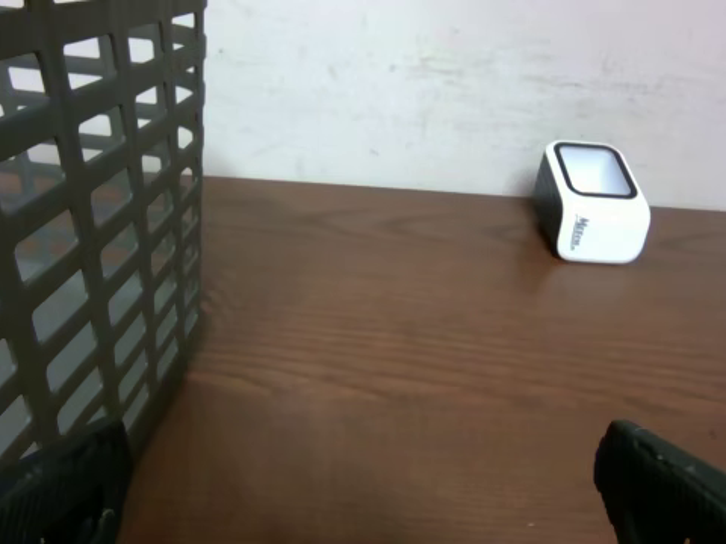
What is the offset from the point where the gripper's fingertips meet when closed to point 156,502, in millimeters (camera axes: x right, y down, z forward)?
(-106, 86, 157)

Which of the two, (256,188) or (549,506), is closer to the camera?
(549,506)

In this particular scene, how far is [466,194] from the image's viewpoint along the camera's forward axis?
2.041 feet

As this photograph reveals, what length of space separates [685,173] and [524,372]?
0.432 metres

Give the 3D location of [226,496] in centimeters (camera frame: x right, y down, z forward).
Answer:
(-7.3, 11.9, 25.8)

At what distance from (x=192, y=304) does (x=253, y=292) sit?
9.3 centimetres

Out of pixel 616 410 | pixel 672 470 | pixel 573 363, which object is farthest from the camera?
pixel 573 363

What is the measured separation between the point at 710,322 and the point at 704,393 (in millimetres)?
103

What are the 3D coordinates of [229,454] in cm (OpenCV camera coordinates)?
(-7.7, 10.5, 28.0)

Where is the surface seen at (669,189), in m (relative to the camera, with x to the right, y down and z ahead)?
(0.390, -0.105, 0.624)

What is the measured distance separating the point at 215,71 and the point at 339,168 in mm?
178

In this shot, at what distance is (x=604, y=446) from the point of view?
94mm

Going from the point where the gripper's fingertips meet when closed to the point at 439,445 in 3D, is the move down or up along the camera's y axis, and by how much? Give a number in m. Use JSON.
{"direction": "down", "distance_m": 0.071}

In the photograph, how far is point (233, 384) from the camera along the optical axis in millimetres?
325

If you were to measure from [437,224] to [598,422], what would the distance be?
0.909ft

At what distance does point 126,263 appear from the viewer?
0.688 ft

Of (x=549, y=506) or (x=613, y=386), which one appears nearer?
(x=549, y=506)

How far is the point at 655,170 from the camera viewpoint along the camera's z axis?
2.001 feet

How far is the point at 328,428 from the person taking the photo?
11.87 inches

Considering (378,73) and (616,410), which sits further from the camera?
(378,73)

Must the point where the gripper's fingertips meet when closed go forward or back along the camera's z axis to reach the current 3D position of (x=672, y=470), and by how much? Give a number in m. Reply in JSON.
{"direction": "back", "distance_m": 0.022}

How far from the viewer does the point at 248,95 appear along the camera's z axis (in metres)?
0.562

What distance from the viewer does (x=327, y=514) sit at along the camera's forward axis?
25.5cm

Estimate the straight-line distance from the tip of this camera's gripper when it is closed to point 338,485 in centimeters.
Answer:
19.4

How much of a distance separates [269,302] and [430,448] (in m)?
0.177

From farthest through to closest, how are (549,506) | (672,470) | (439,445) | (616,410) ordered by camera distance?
(616,410) > (439,445) > (549,506) > (672,470)

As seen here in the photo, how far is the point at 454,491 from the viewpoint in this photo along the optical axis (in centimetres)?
27.2
